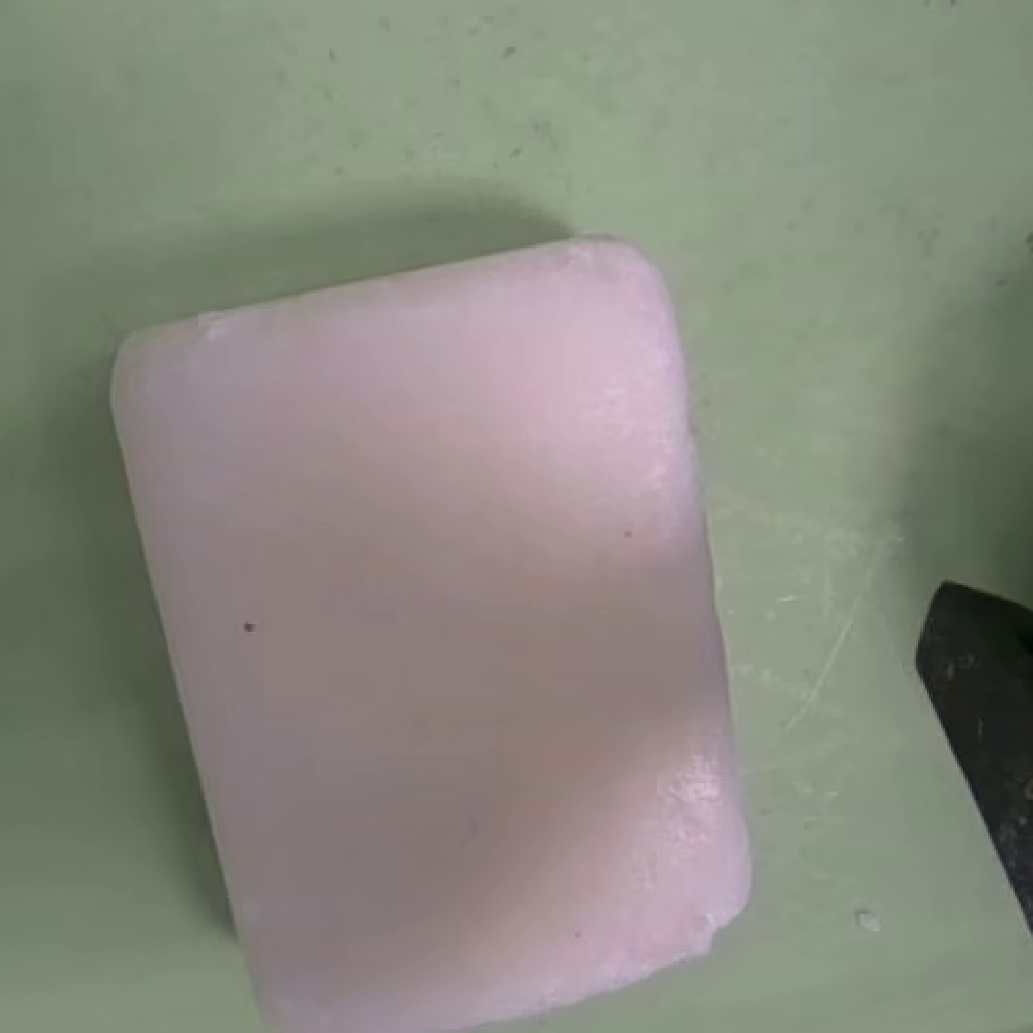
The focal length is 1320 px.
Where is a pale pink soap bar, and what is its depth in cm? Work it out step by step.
Location: (406, 440)
Edges: (376, 281), (529, 1012)
Size in the image = sqrt((529 - 376)^2 + (1012 - 281)^2) = 747 px
Real size: about 8.3 cm
Distance from the camera = focal length * real size / size in the image = 1320 * 8.3 / 747 = 14.7 cm
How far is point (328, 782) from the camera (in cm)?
14.4
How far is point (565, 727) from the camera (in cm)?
14.4
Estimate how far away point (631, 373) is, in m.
0.136
